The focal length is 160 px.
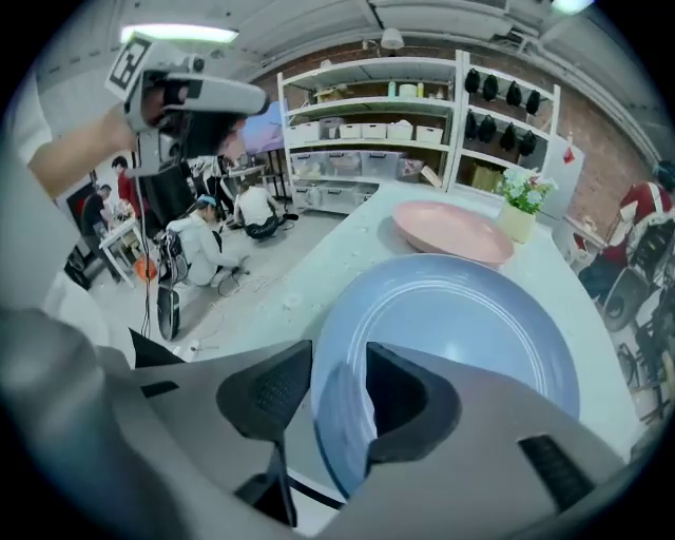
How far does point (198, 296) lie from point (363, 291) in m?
1.894

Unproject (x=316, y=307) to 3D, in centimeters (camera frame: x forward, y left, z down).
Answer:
(18.9, 2.6, 5.3)

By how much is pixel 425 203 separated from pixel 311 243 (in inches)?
62.83

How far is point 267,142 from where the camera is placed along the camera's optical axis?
213.3 cm

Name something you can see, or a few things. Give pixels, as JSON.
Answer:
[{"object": "light blue plate", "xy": [464, 327]}]

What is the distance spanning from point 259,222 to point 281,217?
66.1cm

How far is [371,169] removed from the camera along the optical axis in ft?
5.359

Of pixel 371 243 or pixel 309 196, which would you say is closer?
pixel 371 243

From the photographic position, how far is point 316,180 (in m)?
2.125

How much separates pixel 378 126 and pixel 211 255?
1.969m

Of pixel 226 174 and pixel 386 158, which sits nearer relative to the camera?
pixel 386 158

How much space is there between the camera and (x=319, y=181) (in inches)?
82.63

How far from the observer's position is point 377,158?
1.517 metres

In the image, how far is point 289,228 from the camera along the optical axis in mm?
2172

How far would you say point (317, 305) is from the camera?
19.1 centimetres

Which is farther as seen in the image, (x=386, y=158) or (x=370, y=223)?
(x=386, y=158)

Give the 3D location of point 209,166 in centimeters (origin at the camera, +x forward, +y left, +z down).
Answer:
(185.2, 200.0, -151.2)

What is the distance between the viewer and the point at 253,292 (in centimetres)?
136.8
